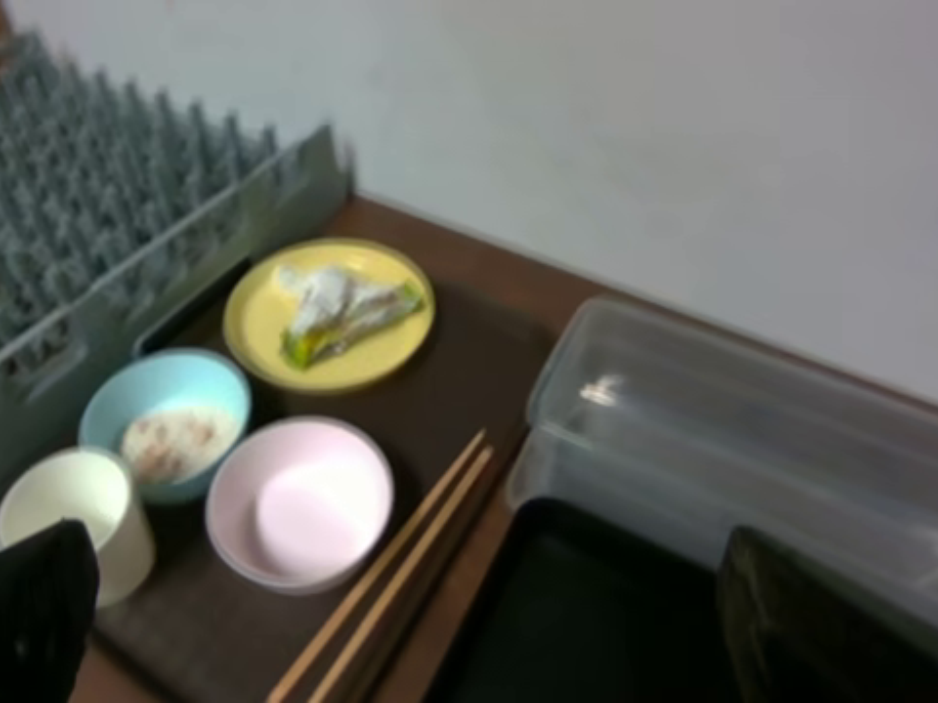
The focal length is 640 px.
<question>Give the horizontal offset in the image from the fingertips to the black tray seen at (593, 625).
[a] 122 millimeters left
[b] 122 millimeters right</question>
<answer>b</answer>
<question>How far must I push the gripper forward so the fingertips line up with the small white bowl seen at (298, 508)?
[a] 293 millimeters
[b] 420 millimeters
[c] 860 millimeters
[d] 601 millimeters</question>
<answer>a</answer>
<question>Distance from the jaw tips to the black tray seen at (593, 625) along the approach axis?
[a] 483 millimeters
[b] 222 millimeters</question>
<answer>b</answer>
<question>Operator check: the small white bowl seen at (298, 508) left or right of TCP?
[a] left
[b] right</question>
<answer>a</answer>
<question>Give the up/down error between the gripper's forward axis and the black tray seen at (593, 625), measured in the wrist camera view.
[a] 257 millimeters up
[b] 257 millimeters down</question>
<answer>b</answer>
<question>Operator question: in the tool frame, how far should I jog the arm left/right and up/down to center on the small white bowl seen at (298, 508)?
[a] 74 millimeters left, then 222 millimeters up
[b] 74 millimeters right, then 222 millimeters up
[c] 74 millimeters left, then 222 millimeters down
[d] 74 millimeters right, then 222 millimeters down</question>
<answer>c</answer>
